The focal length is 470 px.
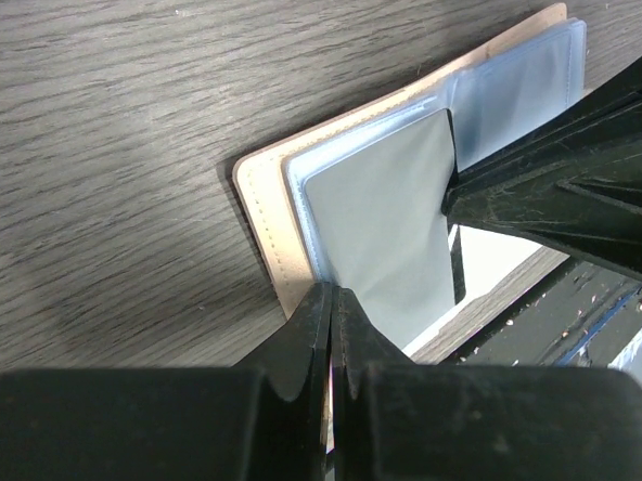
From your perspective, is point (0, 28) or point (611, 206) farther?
point (611, 206)

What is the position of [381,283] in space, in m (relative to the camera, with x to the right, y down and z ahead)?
(0.021, 0.015, 0.159)

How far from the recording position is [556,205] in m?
0.146

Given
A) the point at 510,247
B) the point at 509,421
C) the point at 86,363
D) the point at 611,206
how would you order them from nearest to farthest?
the point at 509,421, the point at 86,363, the point at 611,206, the point at 510,247

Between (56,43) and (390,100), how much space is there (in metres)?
0.090

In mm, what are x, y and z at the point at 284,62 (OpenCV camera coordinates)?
(-10, -49, 128)

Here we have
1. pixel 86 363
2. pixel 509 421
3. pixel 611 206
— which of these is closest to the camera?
pixel 509 421

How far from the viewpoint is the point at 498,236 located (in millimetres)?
199

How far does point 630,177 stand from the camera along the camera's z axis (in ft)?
0.436

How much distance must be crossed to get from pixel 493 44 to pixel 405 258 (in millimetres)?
86

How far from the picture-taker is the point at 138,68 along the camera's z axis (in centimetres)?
10.7

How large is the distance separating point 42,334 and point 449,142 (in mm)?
130

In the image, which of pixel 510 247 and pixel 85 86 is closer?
pixel 85 86

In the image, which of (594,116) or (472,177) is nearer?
(594,116)

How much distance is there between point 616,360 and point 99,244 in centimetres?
36.3

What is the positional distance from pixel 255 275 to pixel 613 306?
27.8 cm

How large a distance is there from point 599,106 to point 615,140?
0.015 metres

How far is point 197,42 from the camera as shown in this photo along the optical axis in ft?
0.371

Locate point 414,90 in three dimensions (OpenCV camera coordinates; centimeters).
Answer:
(3.0, -4.9, 15.0)

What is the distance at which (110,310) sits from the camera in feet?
0.382

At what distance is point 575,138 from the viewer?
0.437ft

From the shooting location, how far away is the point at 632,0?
23.0 cm

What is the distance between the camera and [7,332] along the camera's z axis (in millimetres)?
105
